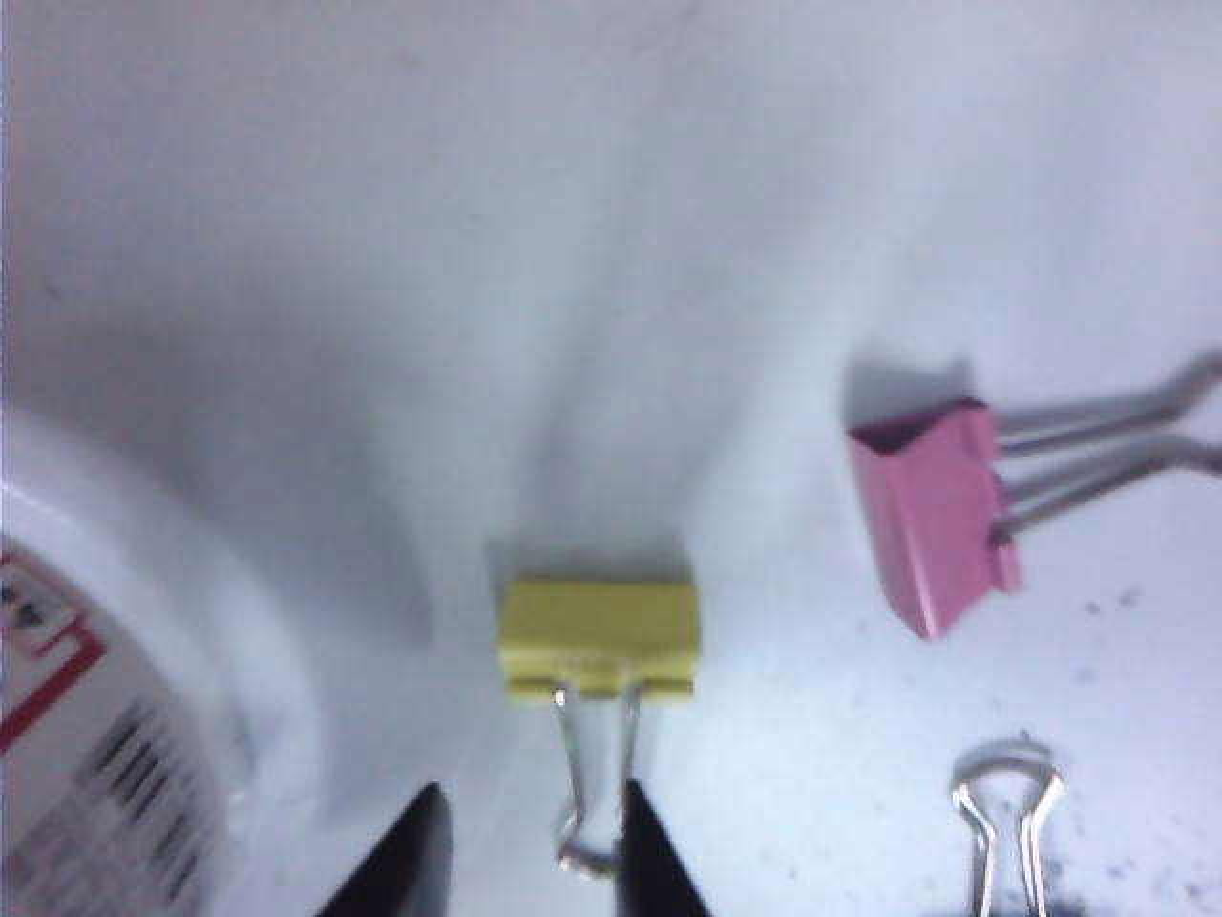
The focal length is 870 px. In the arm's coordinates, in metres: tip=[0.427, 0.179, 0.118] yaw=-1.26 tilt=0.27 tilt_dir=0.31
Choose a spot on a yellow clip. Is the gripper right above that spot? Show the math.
Yellow clip: at (600, 639)
Where the gripper would land: (557, 692)
Offset right in the image ≈ 0.005 m
Offset up in the image ≈ 0.010 m
Image right, in the arm's axes = (cos(yaw), sin(yaw)) = (cos(-1.26), sin(-1.26)) = (0.306, -0.952)
Image up, in the arm's axes = (-sin(yaw), cos(yaw)) = (0.952, 0.306)
Move = offset right · image right + offset up · image up = 0.005 · (0.306, -0.952) + 0.010 · (0.952, 0.306) = (0.011, -0.002) m
New position = tip + move = (0.427, 0.179) + (0.011, -0.002) = (0.438, 0.177) m
Length of the move = √(0.011² + (-0.002)²) = 0.011 m
Lined up (within 0.02 m)? 0.011 < 0.02, so yes
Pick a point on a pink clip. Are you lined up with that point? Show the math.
Pink clip: at (930, 488)
Where the gripper would land: (557, 692)
Offset right in the image ≈ 0.046 m
Offset up in the image ≈ 0.029 m
Image right, in the arm's axes = (cos(yaw), sin(yaw)) = (cos(-1.26), sin(-1.26)) = (0.306, -0.952)
Image up, in the arm's axes = (-sin(yaw), cos(yaw)) = (0.952, 0.306)
Move = offset right · image right + offset up · image up = 0.046 · (0.306, -0.952) + 0.029 · (0.952, 0.306) = (0.042, -0.035) m
New position = tip + move = (0.427, 0.179) + (0.042, -0.035) = (0.469, 0.144) m
Length of the move = √(0.042² + (-0.035)²) = 0.055 m
Lined up (within 0.02 m)? 0.055 ≥ 0.02, so no
